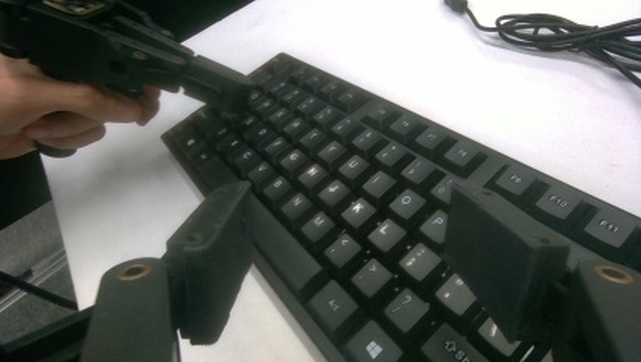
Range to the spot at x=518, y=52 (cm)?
24.5 cm
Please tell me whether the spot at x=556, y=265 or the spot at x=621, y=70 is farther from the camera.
The spot at x=621, y=70
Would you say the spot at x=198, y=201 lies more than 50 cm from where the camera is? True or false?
False
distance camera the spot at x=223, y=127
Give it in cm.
24.1 cm
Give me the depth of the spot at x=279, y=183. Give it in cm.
19.0 cm
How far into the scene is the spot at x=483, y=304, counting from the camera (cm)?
8.2 cm
